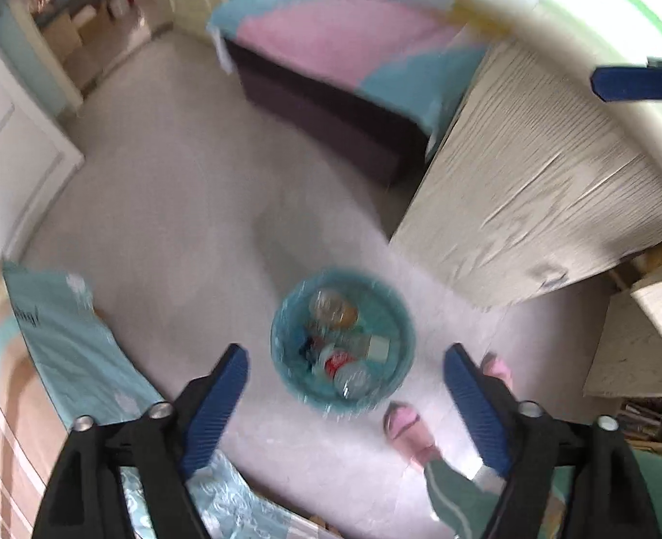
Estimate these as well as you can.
Compared with the grey floor located at 175,225, is point 395,527 closer to the camera?
Yes
What depth would a depth sensor at the camera report for point 594,349 (mm)?
807
distance camera point 199,346
I need it in mm.
845
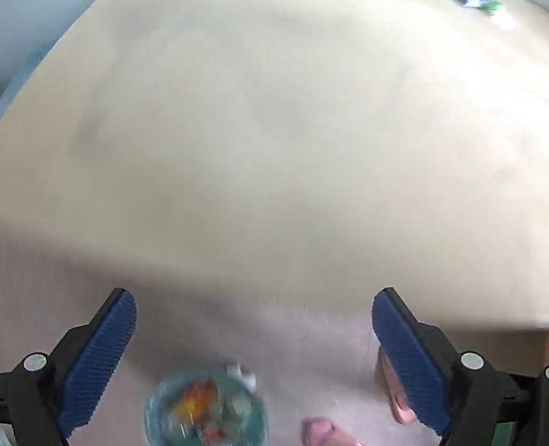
Compared with point 416,389, is point 49,275 closer to the camera?
No
What depth would a depth sensor at the camera report for the grey floor located at 296,336 (mm)?
956
distance camera point 421,397
I need it in mm.
77
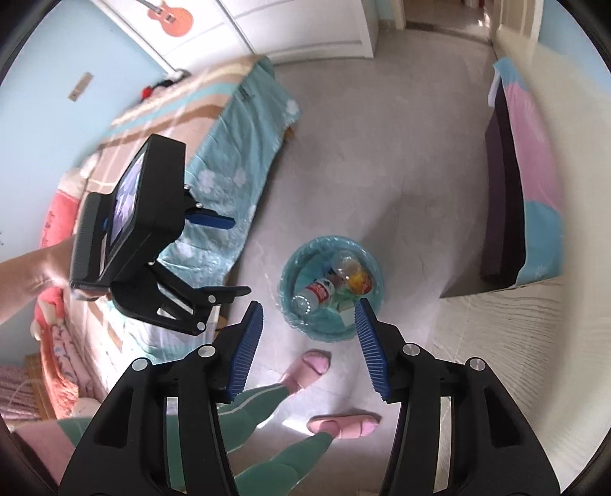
Compared with point 350,400, is the bin located at 298,263 closer to the camera?
Yes
What depth would a depth sensor at the camera report for point 425,215 (mm)?
755
distance camera point 150,337
I need it in mm.
535
